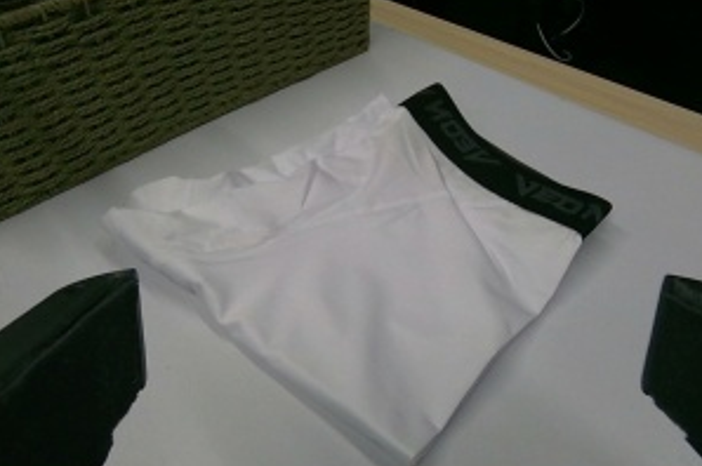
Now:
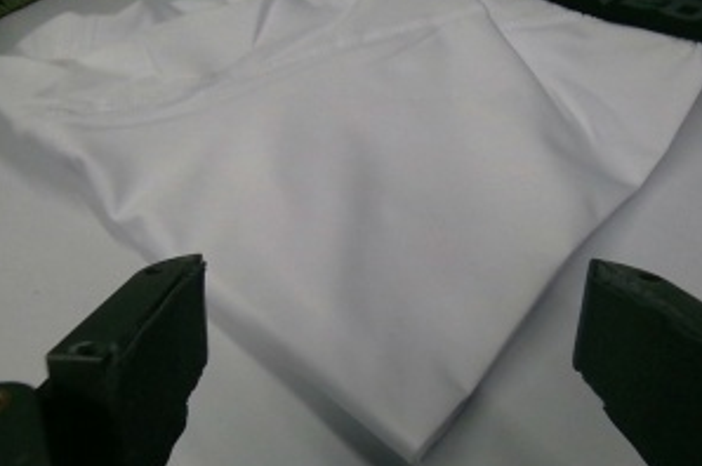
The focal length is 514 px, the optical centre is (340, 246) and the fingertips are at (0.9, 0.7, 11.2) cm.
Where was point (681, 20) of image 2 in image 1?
[565, 212]
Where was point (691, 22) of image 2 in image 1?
[569, 215]
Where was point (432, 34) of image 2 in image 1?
[416, 208]
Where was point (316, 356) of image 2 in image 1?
[355, 409]
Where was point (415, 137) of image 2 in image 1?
[407, 277]
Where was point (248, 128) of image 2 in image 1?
[302, 266]
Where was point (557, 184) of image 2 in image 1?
[489, 311]
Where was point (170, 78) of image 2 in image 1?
[248, 229]
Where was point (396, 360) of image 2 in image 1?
[400, 412]
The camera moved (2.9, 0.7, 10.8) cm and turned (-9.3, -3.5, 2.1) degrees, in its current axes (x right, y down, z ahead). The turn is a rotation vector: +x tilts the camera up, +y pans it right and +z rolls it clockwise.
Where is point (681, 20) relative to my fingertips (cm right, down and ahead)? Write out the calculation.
Match in image 1: (565, 212)
Lens distortion: small
Without the rotation = (565, 212) rotated by (9.3, 3.5, -2.1) degrees = (607, 115)
Disparity in y = 115 − 20 = 95 px
Pixels from centre = 115 − 246 = -131 px
Depth = (focal length × move down − pixels from centre × move ahead) / disparity = (514 × 0.7 − (-131) × 10.8) / 95 = (359.8 − (-1414.8)) / 95 = 1774.6 / 95 = 18.7 cm
Right of the camera ≈ 12.6 cm
Down from the camera ≈ -8.3 cm
From the fingertips = (right, down, depth) − fingertips = (12.6, -8.3, 18.7) − (0.9, 0.7, 11.2) = (11.7, -9.0, 7.5) cm
Is that point where the fingertips would close? no
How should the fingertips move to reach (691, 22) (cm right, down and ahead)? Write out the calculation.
Match in image 1: (569, 215)
Lens distortion: small
Without the rotation = (569, 215) rotated by (9.3, 3.5, -2.1) degrees = (611, 118)
Disparity in y = 118 − 22 = 96 px
Pixels from centre = 118 − 246 = -128 px
Depth = (focal length × move down − pixels from centre × move ahead) / disparity = (514 × 0.7 − (-128) × 10.8) / 96 = (359.8 − (-1382.4)) / 96 = 1742.2 / 96 = 18.1 cm
Right of the camera ≈ 12.5 cm
Down from the camera ≈ -8.0 cm
From the fingertips = (right, down, depth) − fingertips = (12.5, -8.0, 18.1) − (0.9, 0.7, 11.2) = (11.6, -8.7, 6.9) cm
Is that point where the fingertips would close? no
